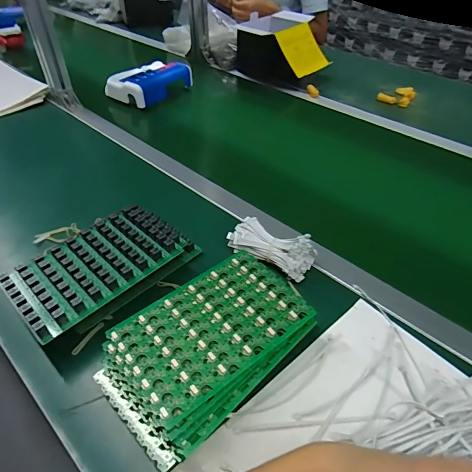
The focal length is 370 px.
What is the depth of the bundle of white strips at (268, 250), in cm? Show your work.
Edge pixels: (236, 225), (313, 263)
Physical span ≈ 11.7 cm
Span in pixels = √((313 - 236)² + (263 - 225)²) = 86 px
Distance = focal length · physical span / span in pixels = 370 · 11.7 / 86 = 50.3 cm
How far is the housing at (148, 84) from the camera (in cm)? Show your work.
Edge pixels: (107, 96), (191, 69)
Physical span ≈ 21.9 cm
Span in pixels = √((191 - 107)² + (96 - 69)²) = 88 px
Distance = focal length · physical span / span in pixels = 370 · 21.9 / 88 = 92.1 cm
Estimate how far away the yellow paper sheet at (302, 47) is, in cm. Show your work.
Edge pixels: (289, 28), (314, 72)
Physical span ≈ 13.5 cm
Span in pixels = √((314 - 289)² + (72 - 28)²) = 51 px
Distance = focal length · physical span / span in pixels = 370 · 13.5 / 51 = 97.9 cm
